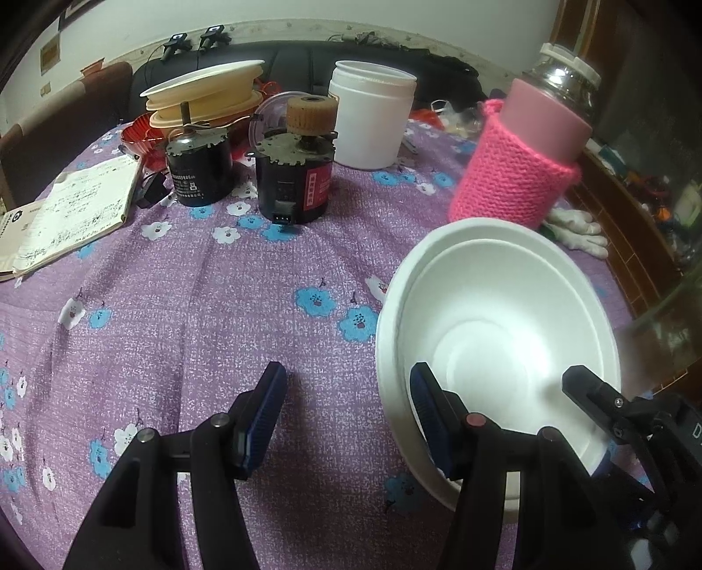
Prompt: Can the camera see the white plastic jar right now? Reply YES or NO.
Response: YES

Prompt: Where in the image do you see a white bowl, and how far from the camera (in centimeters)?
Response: (496,347), 15.1 cm

